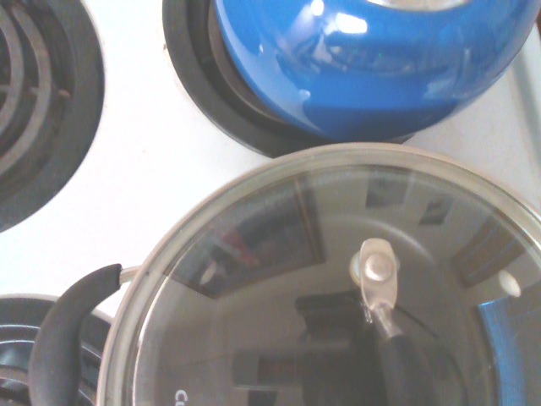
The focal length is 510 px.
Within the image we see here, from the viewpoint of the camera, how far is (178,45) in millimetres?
297

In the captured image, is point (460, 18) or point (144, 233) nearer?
point (460, 18)

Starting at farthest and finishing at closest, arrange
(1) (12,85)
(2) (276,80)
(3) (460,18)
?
(1) (12,85)
(2) (276,80)
(3) (460,18)

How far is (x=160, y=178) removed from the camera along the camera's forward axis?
29.8cm

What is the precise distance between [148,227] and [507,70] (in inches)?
9.35

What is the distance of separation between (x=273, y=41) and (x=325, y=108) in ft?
0.121

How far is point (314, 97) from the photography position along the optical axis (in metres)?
0.227

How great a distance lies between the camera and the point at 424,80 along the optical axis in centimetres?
21.3

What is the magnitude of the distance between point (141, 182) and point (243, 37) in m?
0.113

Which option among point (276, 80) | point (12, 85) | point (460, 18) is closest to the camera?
point (460, 18)

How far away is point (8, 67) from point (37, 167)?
58 mm

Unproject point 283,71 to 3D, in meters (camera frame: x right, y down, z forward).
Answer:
(0.005, -0.056, 0.225)

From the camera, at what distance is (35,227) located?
29.2 cm

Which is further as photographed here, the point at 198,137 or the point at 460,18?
the point at 198,137

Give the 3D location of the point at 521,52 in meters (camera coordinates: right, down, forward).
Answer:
(0.154, -0.090, 0.320)

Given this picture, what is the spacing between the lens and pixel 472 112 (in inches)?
12.46

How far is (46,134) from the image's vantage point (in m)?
0.290

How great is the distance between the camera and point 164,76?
0.987 ft

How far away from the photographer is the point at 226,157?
0.302 m

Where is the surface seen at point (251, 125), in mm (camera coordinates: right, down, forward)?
(-12, -42, 299)

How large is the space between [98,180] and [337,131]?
0.142 m

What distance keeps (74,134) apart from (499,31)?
0.729 ft

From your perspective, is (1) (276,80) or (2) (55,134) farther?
(2) (55,134)
